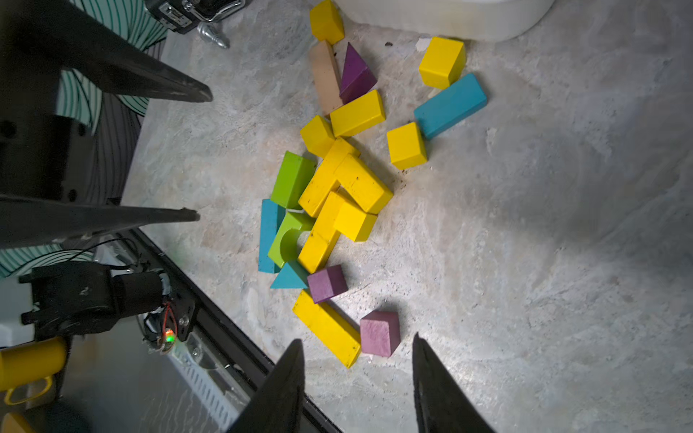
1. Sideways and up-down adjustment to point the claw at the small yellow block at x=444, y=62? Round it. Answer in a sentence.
For a straight-on approach to the small yellow block at x=444, y=62, shift the end effector 0.08 metres to the right and 0.10 metres up.
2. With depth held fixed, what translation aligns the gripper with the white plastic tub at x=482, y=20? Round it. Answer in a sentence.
To center the white plastic tub at x=482, y=20 on the tool axis, the gripper moves 0.10 metres to the right and 0.13 metres up.
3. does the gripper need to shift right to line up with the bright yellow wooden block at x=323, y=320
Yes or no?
no
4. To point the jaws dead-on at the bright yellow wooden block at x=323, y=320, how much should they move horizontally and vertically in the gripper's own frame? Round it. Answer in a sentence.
The alignment correction needed for the bright yellow wooden block at x=323, y=320 in the end effector's frame is 0.03 metres to the left and 0.13 metres down.
